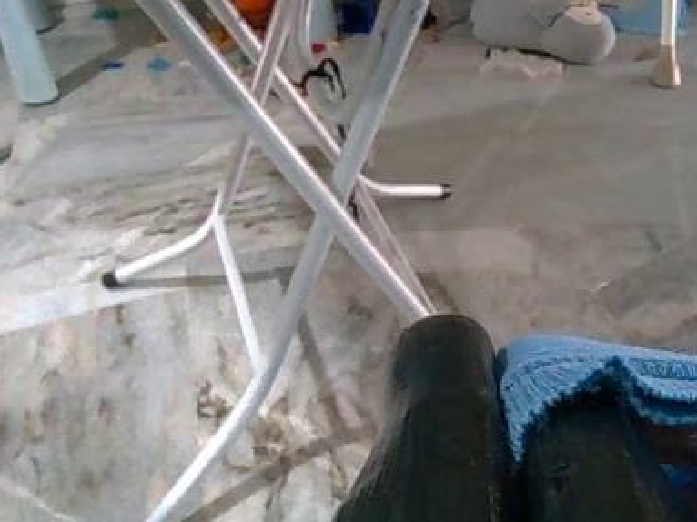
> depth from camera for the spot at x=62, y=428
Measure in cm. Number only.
102.6
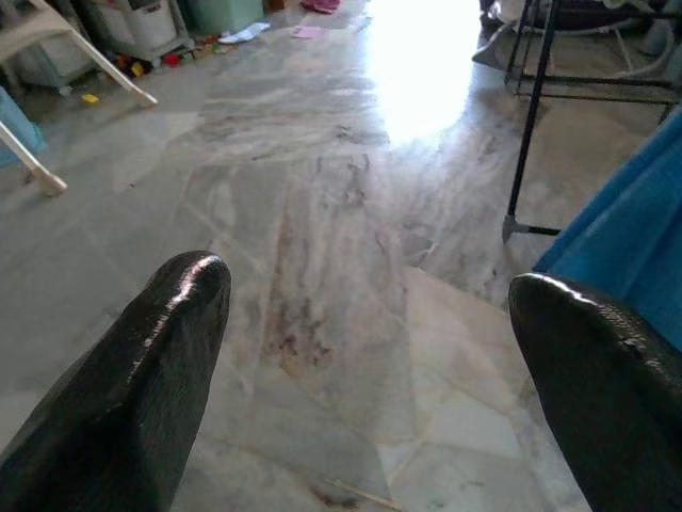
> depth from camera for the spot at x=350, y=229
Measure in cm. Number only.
113.2
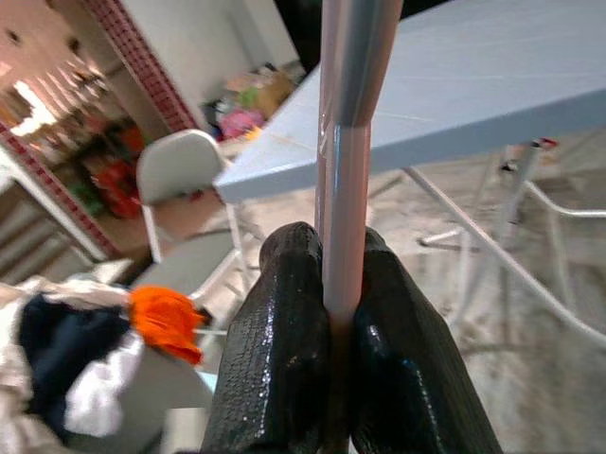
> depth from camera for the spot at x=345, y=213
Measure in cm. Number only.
6.2
